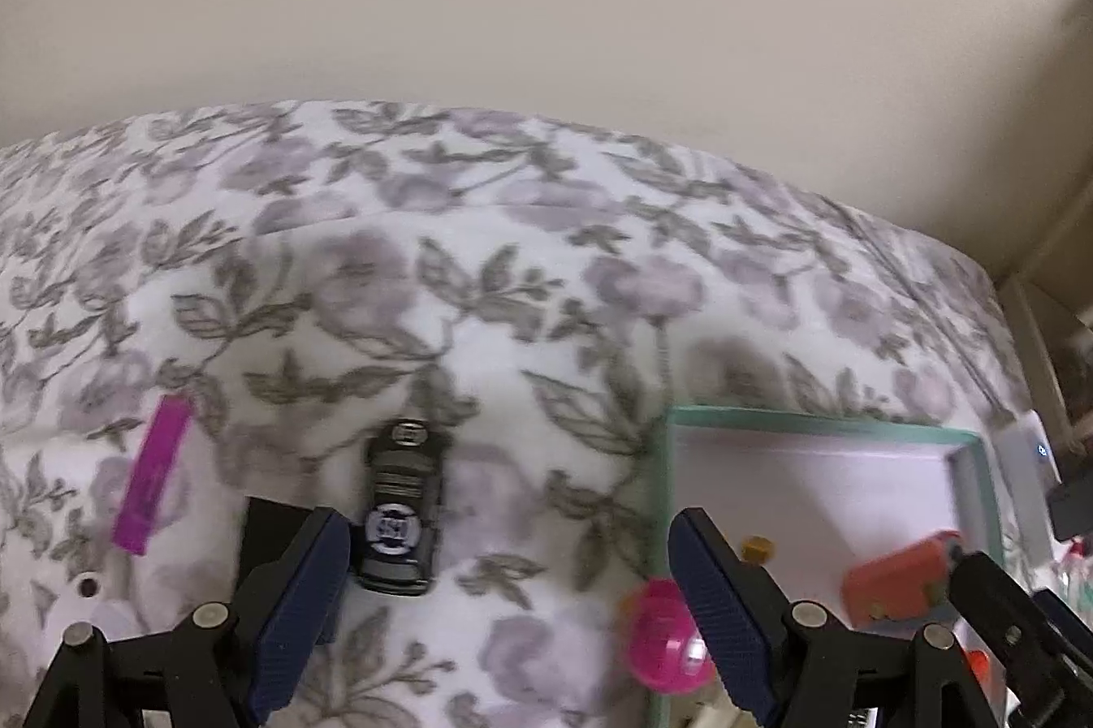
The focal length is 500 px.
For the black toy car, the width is 1.0 in.
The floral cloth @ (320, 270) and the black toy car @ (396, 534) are 6.2 in apart.
